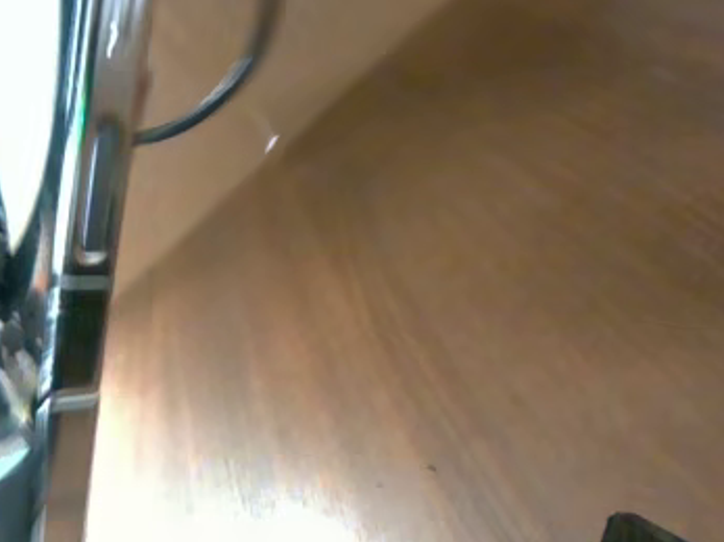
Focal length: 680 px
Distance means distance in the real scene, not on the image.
Operator: Let me check the distance from the spot at (x=685, y=486) to the spot at (x=551, y=234).
Robot: 7.2 inches.
Operator: What's the depth to the spot at (x=245, y=424)?
Robot: 19.6 inches.
Operator: How far is the spot at (x=551, y=234) from me, looking through this camera?
Robot: 17.2 inches.
Operator: What's the camera depth reading for the spot at (x=522, y=40)?
Robot: 24.5 inches.
Operator: how far away is the spot at (x=576, y=380) from the camera in this shot
Robot: 13.9 inches.
Operator: Estimate, in the real 3D scene, the distance from the spot at (x=53, y=219) to the spot at (x=245, y=424).
Robot: 16.8 inches.
Operator: How far off is the spot at (x=53, y=219) from whoever took this picture?
Robot: 3.6 inches.
Operator: How far are the spot at (x=576, y=380) and the spot at (x=522, y=40) from each other?
Robot: 14.7 inches.
